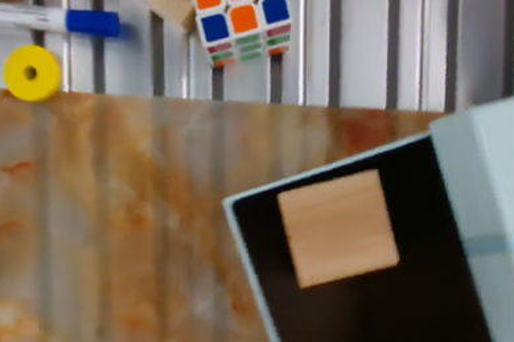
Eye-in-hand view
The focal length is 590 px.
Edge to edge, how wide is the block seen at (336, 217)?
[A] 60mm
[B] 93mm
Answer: A
